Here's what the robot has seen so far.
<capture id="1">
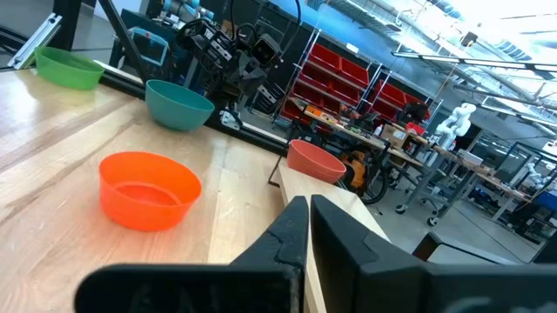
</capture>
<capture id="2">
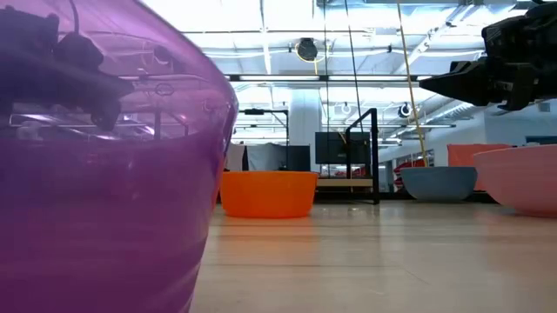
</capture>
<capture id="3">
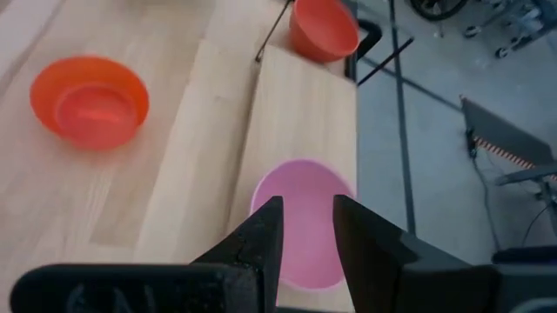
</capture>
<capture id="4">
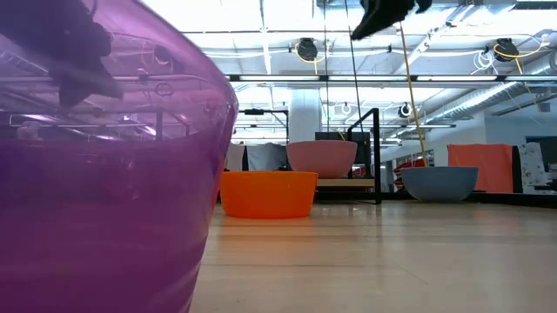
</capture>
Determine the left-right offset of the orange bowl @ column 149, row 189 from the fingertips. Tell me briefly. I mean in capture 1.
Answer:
My estimate is 190 millimeters to the left.
